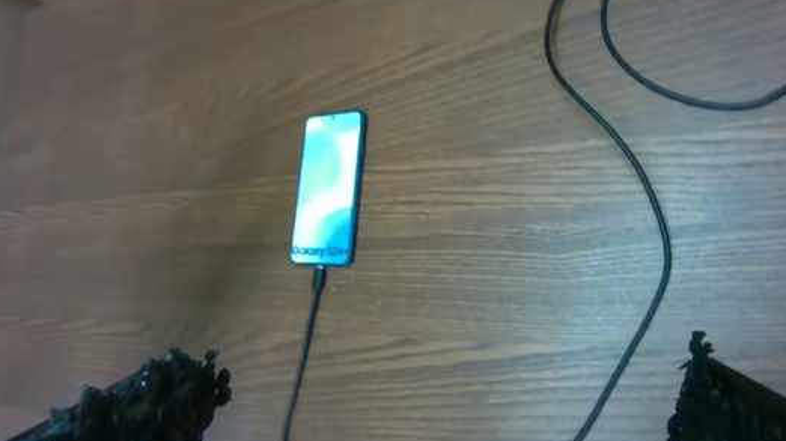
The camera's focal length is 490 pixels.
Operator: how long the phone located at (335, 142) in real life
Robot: 15.7 centimeters
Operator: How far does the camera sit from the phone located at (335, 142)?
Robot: 50.5 centimeters
